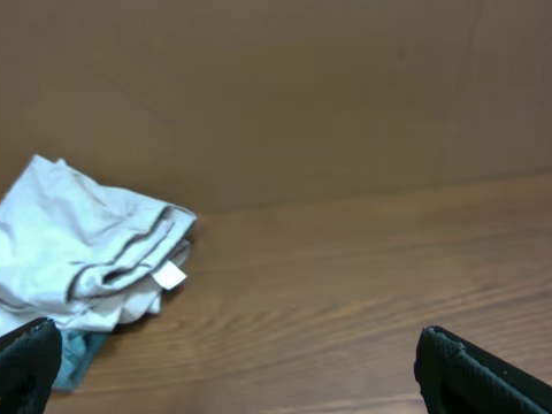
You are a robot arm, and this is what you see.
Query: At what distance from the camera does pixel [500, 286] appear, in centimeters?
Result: 45.4 centimeters
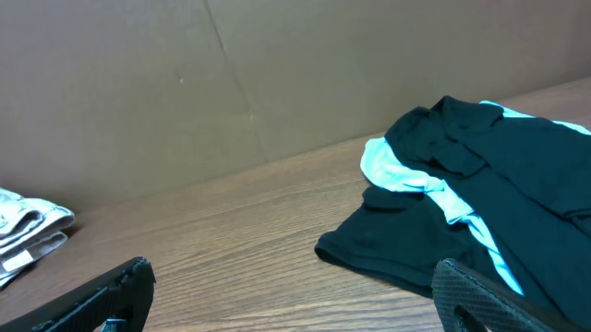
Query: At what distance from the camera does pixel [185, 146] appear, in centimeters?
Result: 63.6 centimeters
